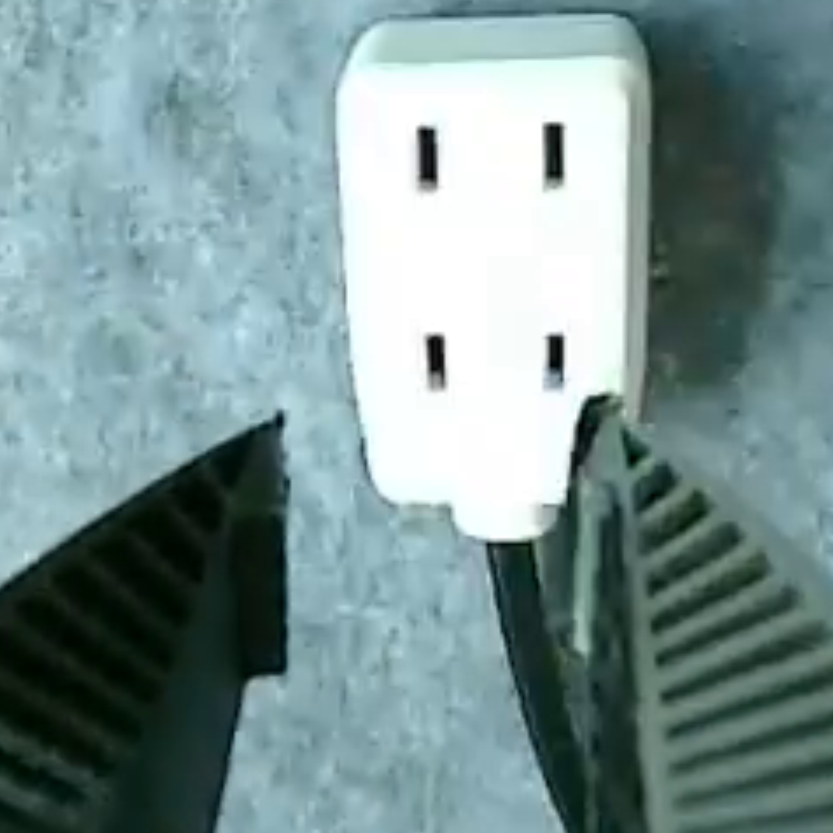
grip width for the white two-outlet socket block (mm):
29
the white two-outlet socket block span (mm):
54
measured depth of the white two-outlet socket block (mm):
149
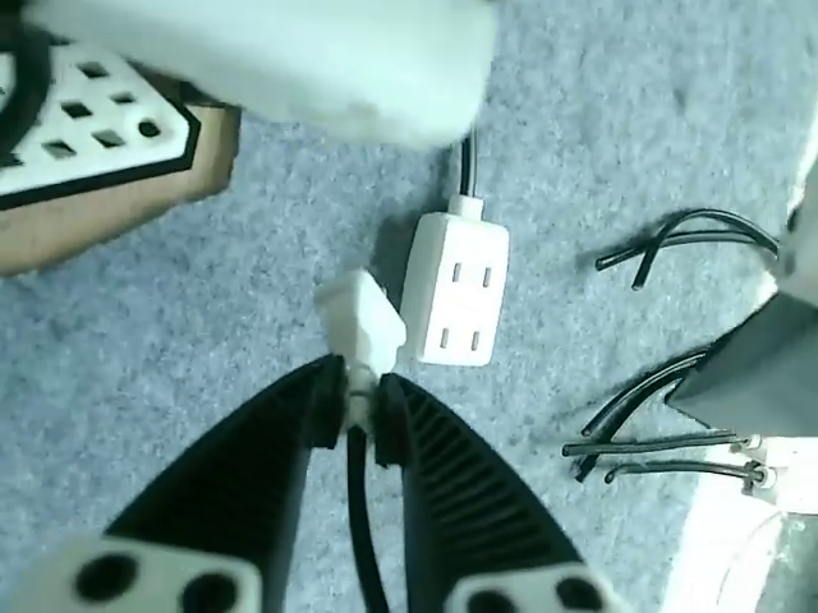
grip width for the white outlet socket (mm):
32
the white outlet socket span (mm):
51
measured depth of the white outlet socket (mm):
179
